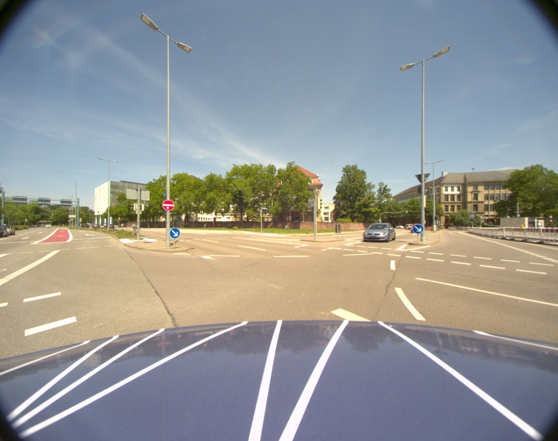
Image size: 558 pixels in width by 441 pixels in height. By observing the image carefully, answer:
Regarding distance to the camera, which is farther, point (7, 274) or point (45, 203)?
point (45, 203)

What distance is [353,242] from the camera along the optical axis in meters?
14.9

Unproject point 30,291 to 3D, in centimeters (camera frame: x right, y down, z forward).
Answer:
(-636, 175, 500)

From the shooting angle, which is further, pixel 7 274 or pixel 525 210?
pixel 525 210

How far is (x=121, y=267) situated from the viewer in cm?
758

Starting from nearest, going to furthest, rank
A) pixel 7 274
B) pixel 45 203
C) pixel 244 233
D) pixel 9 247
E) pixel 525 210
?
pixel 7 274
pixel 9 247
pixel 244 233
pixel 45 203
pixel 525 210

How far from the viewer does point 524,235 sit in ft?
53.7

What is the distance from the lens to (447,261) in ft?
25.1

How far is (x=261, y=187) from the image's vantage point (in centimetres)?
5634

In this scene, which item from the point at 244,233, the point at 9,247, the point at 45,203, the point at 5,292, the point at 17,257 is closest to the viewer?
the point at 5,292

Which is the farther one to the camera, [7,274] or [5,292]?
[7,274]

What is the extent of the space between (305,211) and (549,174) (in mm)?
73962

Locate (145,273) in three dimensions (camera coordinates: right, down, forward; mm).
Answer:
(-4508, 1695, 6566)

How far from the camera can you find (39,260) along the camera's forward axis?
9.28 m

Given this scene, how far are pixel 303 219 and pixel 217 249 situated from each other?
58.3 metres

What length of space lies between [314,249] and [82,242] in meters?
20.7

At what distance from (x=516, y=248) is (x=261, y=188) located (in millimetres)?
50105

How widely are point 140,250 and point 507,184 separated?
100933 mm

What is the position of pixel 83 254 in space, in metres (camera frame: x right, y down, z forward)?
(-10.93, 1.75, 10.90)

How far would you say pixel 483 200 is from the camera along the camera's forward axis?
79620mm

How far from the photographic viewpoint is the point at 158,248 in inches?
464

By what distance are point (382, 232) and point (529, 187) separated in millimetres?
83798

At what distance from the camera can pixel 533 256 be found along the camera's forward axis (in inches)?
347
